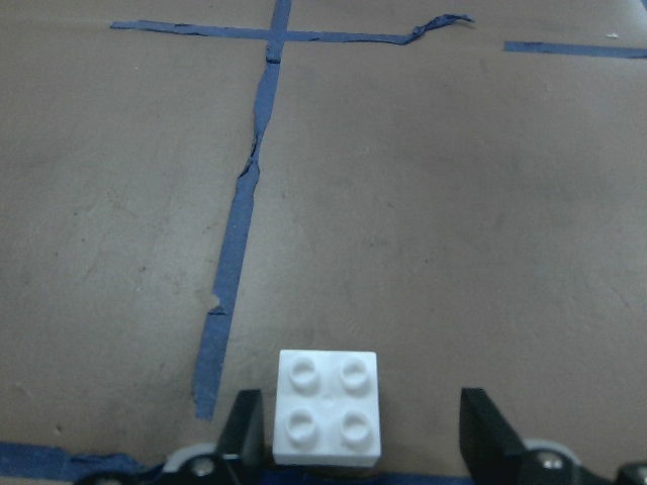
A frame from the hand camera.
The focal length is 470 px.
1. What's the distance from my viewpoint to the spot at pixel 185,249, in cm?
It's 19.9 cm away.
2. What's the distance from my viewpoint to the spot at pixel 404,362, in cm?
It's 17.3 cm away.
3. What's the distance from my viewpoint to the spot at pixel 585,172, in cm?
It's 22.5 cm away.
